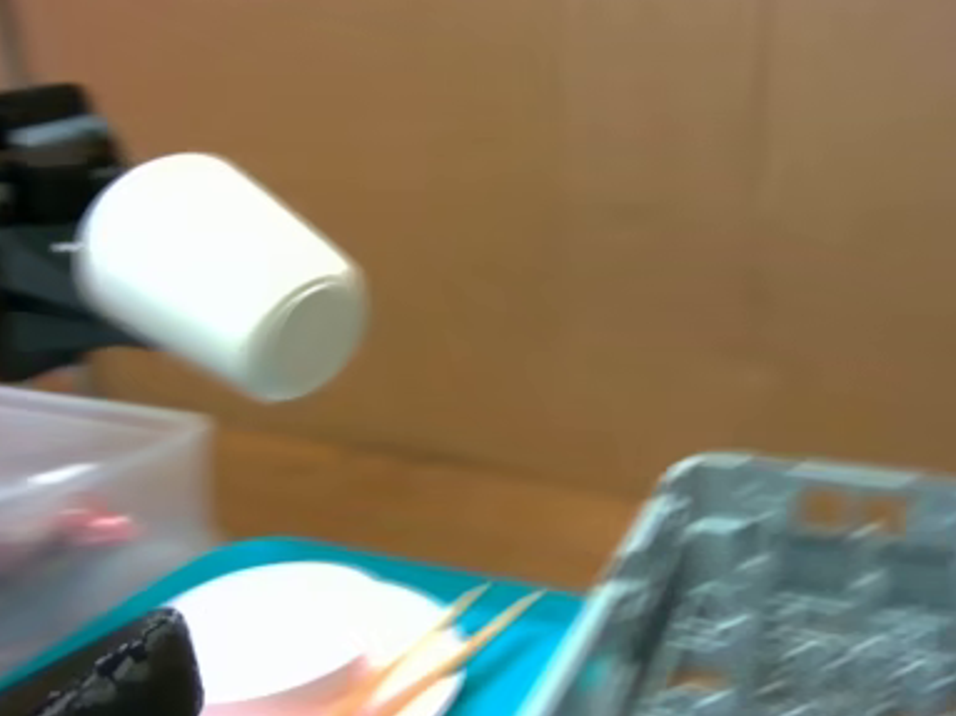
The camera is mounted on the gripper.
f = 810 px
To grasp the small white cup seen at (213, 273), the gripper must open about 7.1 cm.
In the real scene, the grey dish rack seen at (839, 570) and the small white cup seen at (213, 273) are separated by 38.2 cm, point to point.
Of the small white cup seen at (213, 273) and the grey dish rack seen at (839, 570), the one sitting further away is the grey dish rack.
